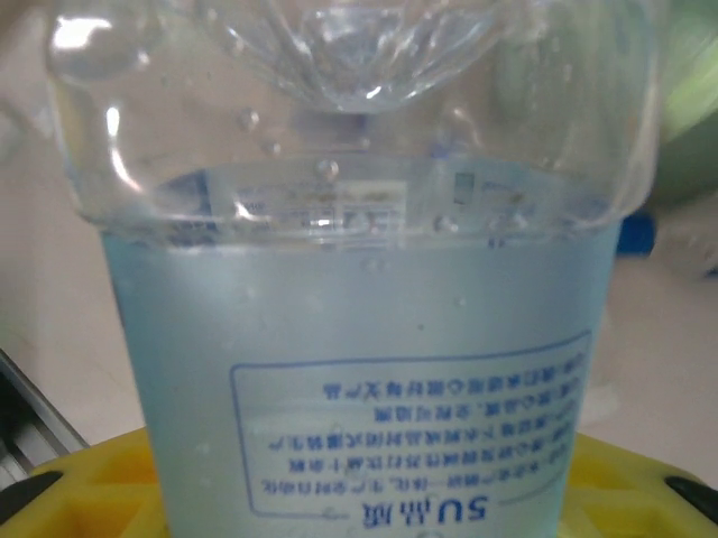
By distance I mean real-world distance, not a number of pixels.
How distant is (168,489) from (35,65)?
589 millimetres

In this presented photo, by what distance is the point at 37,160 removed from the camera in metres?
0.453

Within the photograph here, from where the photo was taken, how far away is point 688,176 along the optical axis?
0.859 ft

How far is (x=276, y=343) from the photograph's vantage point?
0.102 ft

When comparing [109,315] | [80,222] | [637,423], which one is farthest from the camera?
[80,222]

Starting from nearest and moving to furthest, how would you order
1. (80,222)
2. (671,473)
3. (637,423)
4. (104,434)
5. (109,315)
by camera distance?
(671,473)
(637,423)
(104,434)
(109,315)
(80,222)

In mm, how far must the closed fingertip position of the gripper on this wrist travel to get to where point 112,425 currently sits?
362

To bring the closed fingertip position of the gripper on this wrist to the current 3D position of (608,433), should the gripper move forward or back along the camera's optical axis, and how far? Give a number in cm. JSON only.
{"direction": "forward", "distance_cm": 21.3}

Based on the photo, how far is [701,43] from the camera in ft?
0.525

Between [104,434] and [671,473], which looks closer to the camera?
[671,473]

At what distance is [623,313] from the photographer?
0.324 metres

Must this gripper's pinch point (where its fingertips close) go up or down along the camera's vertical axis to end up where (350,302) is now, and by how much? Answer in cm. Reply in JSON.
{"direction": "up", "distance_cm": 3.1}

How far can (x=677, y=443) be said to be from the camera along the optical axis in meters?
0.299

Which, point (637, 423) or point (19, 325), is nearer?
point (637, 423)

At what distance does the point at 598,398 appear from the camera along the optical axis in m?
0.313

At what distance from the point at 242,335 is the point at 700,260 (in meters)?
0.352

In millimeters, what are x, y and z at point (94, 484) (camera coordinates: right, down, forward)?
(-37, 30, 61)

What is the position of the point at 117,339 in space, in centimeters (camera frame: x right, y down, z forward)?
(-21.4, 6.3, 39.0)

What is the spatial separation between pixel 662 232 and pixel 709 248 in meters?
0.028

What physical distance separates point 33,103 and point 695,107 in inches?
22.60

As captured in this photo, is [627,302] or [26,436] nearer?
[627,302]

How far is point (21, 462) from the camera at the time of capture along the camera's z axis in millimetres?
376

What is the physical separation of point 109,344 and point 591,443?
1.351 feet

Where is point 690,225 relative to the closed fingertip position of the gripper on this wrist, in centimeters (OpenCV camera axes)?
(22.1, -6.2, 19.7)

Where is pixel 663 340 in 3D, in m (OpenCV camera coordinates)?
(0.221, 0.051, 0.315)

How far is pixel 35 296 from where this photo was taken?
0.416m

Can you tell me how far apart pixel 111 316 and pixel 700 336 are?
1.559ft
